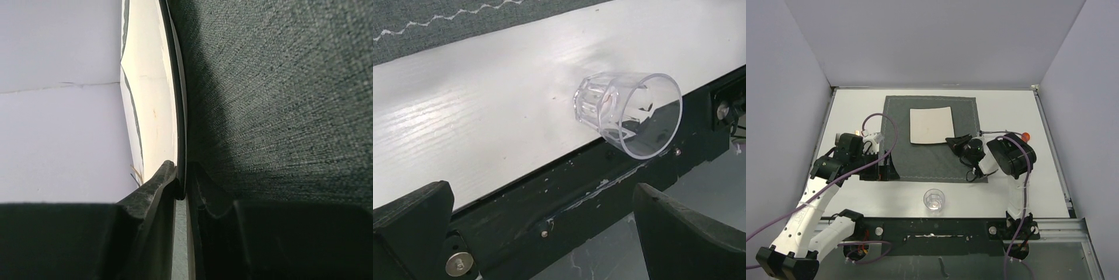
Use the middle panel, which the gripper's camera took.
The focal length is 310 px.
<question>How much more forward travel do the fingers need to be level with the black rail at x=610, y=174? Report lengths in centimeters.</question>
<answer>I'd say 15.9 centimetres.</answer>
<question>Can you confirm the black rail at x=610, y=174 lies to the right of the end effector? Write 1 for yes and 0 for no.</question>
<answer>1</answer>
